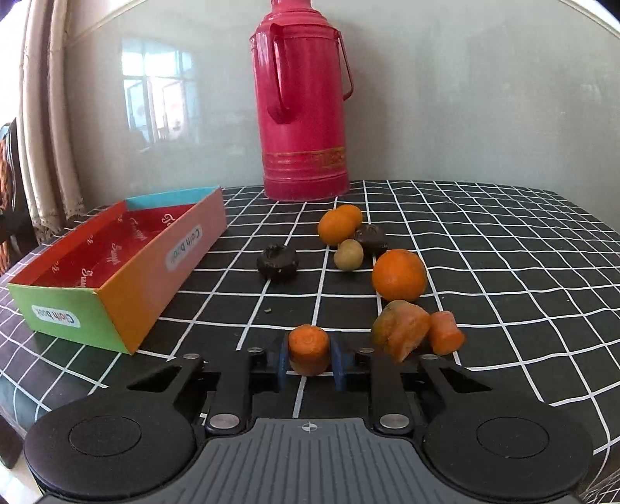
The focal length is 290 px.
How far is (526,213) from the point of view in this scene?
1.162 feet

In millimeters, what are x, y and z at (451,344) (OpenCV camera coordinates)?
(83, 45, 151)

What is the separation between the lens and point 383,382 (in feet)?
0.24

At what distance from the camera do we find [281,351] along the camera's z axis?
0.10 m

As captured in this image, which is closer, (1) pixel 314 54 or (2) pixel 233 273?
(2) pixel 233 273

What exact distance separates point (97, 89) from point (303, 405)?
0.84m

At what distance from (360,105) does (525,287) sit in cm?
43.9

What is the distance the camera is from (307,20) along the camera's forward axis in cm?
30.7

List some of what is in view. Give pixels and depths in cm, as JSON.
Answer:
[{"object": "stubby carrot chunk", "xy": [309, 349], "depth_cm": 11.9}]

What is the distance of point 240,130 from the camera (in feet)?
1.75

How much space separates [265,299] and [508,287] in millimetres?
208

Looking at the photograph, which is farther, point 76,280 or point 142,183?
point 142,183

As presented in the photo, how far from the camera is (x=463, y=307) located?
19.4cm

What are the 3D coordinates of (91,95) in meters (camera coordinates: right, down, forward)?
(-0.579, -0.458, 0.502)

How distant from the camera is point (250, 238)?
331mm

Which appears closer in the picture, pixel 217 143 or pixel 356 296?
pixel 356 296

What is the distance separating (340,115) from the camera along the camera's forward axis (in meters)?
0.41

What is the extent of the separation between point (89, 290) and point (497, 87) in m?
0.70
